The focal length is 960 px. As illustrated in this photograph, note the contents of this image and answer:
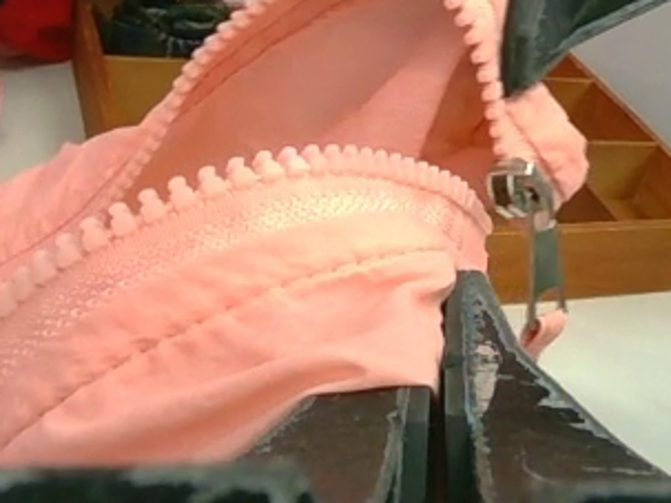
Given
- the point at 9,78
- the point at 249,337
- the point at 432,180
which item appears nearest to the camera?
the point at 249,337

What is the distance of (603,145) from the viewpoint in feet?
1.919

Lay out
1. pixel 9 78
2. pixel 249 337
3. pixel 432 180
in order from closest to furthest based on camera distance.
pixel 249 337, pixel 432 180, pixel 9 78

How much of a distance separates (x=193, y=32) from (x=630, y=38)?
13.30 inches

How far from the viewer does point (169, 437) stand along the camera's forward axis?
10.8cm

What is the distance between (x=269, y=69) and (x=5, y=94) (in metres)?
0.448

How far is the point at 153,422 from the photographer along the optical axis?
0.107 meters

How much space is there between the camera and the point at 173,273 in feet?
0.363

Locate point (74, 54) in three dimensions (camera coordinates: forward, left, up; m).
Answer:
(0.609, 0.160, 0.123)

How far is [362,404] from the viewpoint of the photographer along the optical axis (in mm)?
95

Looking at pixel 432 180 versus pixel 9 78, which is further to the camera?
pixel 9 78

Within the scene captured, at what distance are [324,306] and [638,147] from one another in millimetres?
525

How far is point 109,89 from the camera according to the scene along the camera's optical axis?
1.720 feet

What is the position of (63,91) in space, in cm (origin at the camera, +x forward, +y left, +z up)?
(59.5, 16.2, 9.7)

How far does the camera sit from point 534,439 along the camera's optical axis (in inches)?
3.28

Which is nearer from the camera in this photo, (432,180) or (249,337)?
(249,337)

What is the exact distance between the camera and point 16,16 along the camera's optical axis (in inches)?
22.27

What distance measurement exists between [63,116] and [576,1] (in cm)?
43.3

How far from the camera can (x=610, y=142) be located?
23.13 inches

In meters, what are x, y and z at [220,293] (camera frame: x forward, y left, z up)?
(0.110, 0.012, -0.004)

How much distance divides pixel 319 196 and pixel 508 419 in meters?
0.039

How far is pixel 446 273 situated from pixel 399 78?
0.055 meters
